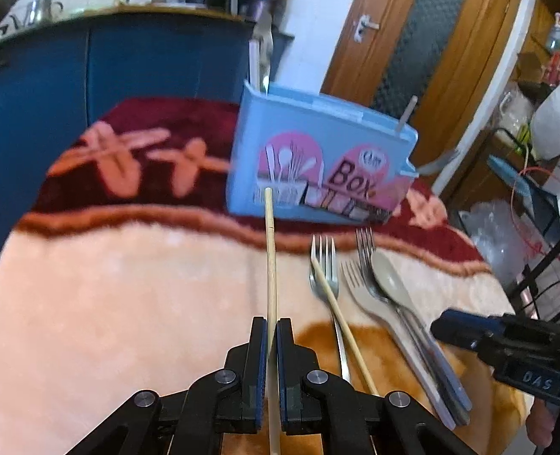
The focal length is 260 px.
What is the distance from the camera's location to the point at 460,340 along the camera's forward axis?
0.450 ft

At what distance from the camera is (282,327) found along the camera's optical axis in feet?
0.338

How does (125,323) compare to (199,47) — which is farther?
(199,47)

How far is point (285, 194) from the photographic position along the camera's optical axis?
8.89 inches

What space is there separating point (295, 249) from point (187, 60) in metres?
0.857

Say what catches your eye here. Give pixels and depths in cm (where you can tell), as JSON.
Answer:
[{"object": "wooden door", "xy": [420, 52]}, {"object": "blue utensil box", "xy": [314, 166], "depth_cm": 21.0}, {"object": "thin wooden chopstick", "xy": [269, 255], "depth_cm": 15.1}, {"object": "metal fork", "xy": [324, 264], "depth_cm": 20.6}]

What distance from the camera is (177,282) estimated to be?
16.0 centimetres

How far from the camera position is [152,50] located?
0.564 meters

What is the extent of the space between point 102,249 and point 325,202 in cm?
19.3

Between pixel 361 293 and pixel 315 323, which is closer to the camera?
pixel 315 323

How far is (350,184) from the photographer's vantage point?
23.1 cm

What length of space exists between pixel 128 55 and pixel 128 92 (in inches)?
4.66

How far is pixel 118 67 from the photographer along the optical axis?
0.498m

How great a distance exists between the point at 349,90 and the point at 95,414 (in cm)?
156.1

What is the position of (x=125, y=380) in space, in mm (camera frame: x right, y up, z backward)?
(-84, -81, -105)

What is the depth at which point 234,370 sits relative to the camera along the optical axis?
0.076 metres

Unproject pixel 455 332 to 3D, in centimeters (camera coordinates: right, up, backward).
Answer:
(12.6, -7.0, -14.4)

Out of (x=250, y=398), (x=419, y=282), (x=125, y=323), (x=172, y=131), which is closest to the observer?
(x=250, y=398)
